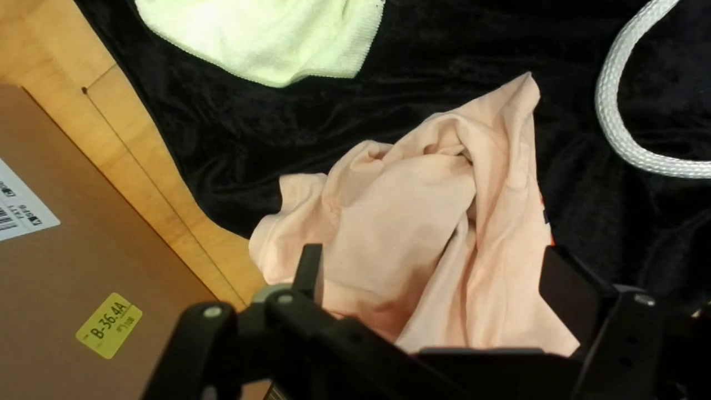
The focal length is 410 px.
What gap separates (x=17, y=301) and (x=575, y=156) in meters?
0.37

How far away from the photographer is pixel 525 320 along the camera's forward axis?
289 mm

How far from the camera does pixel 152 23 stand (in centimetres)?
31.7

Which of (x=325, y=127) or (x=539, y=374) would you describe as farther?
(x=325, y=127)

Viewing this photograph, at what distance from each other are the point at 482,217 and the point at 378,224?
0.08 meters

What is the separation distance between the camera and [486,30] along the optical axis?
0.30 m

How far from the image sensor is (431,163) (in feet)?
0.92

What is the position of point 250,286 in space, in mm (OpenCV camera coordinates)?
(-96, 76, 367)

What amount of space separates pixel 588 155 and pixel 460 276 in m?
0.14

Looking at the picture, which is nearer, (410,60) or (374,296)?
(374,296)

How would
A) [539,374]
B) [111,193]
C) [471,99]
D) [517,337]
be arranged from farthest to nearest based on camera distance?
[111,193], [471,99], [517,337], [539,374]

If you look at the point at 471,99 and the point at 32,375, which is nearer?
the point at 32,375

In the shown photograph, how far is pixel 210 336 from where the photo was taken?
9.6cm

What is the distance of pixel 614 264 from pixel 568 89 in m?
0.14

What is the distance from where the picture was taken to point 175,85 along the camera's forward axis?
0.34 m

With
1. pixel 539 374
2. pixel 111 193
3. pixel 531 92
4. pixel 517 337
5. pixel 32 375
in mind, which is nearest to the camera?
pixel 539 374

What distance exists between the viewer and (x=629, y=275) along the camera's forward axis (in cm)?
31.4

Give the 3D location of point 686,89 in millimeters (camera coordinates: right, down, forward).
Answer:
(233, -80, 289)

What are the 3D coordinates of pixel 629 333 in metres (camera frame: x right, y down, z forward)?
(0.062, 0.030, 0.093)

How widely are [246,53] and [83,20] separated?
14.9 centimetres

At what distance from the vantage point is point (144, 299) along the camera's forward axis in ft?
0.97

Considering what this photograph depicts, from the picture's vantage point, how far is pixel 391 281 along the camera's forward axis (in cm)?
26.8

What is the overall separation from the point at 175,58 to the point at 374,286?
9.61 inches
